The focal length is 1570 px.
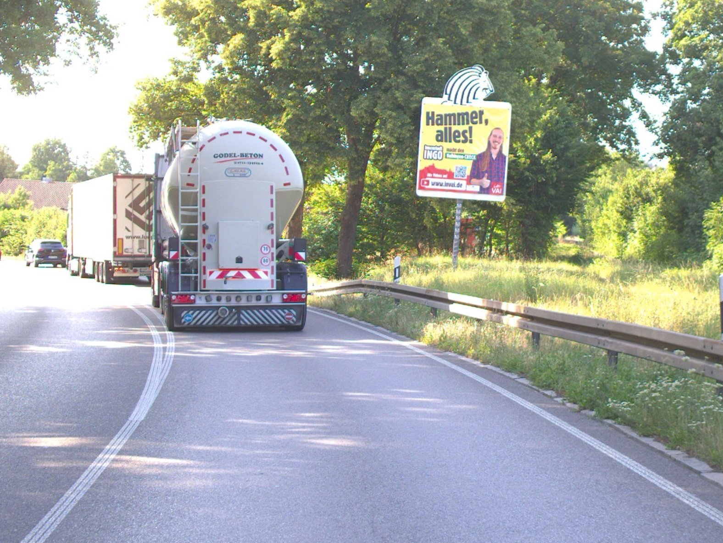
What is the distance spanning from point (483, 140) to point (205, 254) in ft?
48.2

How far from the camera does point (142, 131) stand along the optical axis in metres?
51.7

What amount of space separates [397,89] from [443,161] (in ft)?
9.24

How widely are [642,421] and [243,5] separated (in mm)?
35857

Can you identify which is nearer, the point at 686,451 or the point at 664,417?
the point at 686,451

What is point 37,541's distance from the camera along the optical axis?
8.20m

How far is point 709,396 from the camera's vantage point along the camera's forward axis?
39.8ft

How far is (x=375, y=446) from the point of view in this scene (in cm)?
1202

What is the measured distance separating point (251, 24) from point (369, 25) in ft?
12.4

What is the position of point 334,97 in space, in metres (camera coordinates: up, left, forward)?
(5.13, 0.81, 46.55)

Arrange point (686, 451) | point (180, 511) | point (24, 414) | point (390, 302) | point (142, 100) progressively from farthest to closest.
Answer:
point (142, 100) → point (390, 302) → point (24, 414) → point (686, 451) → point (180, 511)

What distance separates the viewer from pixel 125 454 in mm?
11594

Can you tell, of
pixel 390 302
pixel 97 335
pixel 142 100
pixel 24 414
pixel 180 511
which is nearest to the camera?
pixel 180 511

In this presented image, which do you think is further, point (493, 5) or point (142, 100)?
point (142, 100)

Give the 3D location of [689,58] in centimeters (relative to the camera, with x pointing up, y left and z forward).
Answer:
(1008, -1567, 7479)

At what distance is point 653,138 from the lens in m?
76.2

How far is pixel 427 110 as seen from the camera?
4558 centimetres

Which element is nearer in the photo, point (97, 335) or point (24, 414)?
point (24, 414)

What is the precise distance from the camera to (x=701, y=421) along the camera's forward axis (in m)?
12.0

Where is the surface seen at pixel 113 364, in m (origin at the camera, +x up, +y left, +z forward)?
(-1.17, 3.12, 19.80)

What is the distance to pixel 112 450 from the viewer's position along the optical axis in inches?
462

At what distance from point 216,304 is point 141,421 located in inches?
544

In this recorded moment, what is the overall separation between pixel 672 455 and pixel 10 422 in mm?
5776
